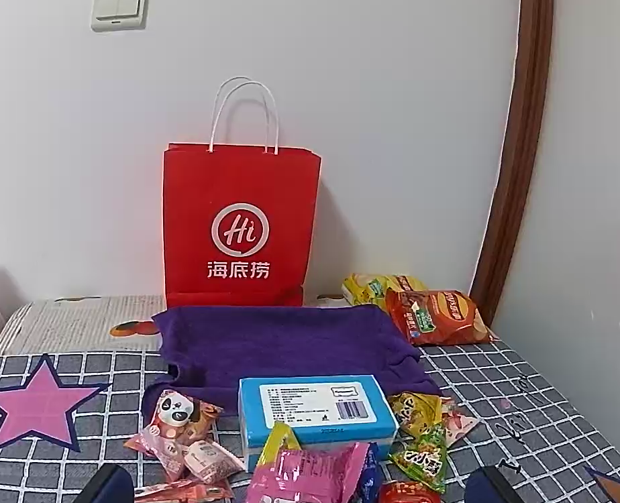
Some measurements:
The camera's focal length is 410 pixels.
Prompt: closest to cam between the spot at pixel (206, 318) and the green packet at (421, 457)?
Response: The green packet at (421, 457)

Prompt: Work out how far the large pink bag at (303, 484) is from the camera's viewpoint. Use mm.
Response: 301 mm

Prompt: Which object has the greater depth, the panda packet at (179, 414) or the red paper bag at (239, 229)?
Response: The red paper bag

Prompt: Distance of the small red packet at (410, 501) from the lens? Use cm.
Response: 33 cm

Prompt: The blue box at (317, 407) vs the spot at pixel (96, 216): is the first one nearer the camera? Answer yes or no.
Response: Yes

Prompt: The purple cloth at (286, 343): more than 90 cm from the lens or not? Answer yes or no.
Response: No

